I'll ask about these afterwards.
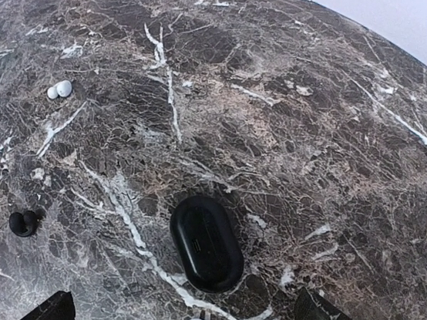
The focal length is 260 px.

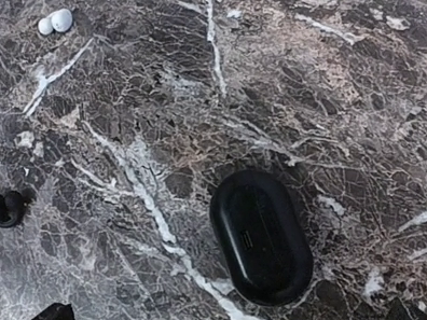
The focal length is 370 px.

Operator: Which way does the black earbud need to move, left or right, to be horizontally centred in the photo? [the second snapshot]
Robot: right
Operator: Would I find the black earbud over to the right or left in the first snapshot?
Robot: left
